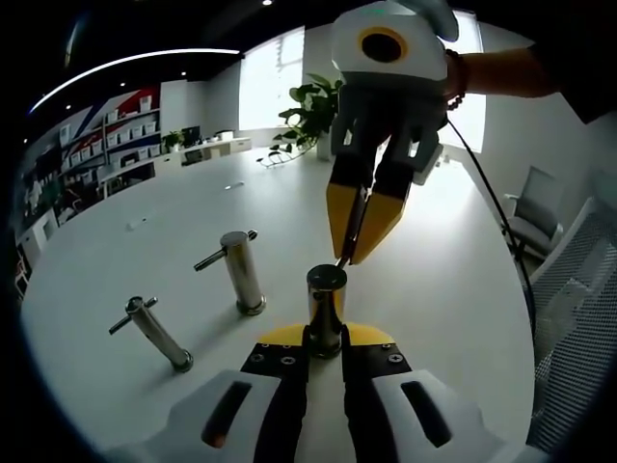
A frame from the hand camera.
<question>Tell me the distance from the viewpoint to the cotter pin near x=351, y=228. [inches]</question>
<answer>5.0 in.</answer>
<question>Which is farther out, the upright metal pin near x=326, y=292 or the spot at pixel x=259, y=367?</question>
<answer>The upright metal pin near x=326, y=292.</answer>
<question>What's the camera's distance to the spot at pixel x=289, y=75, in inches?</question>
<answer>103.7 in.</answer>
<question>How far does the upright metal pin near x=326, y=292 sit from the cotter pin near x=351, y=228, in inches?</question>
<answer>1.9 in.</answer>
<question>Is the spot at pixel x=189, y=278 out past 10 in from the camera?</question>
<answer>No.</answer>
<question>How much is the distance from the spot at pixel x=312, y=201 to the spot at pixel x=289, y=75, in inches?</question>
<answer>137.9 in.</answer>
